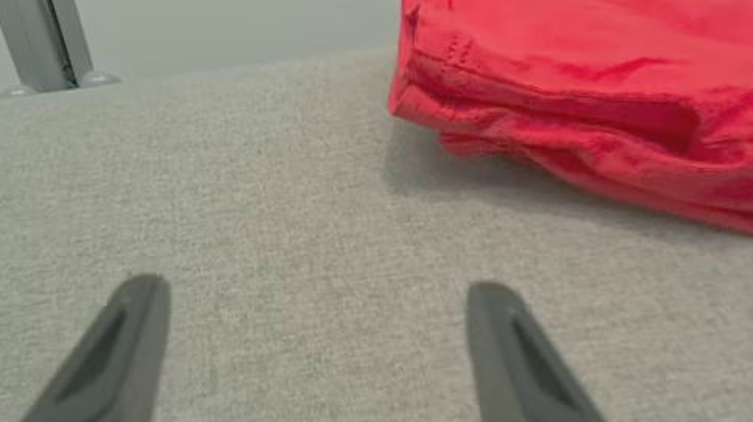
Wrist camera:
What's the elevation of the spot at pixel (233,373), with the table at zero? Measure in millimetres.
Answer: Its height is 0 mm.
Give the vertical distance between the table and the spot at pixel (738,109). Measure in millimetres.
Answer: Its height is 40 mm.
